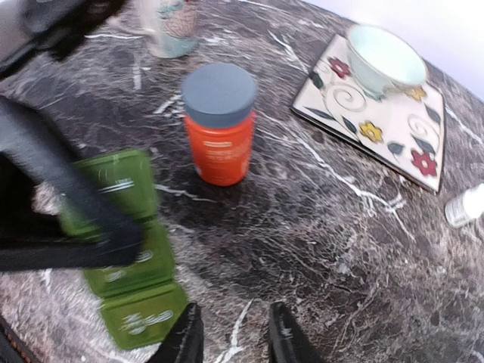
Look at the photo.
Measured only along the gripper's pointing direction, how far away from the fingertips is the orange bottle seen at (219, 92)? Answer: 11.0 centimeters
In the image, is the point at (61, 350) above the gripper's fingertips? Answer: No
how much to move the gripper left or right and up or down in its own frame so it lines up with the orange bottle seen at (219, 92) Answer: Left by 1.1 centimeters and up by 7.0 centimeters
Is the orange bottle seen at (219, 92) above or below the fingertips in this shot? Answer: Above
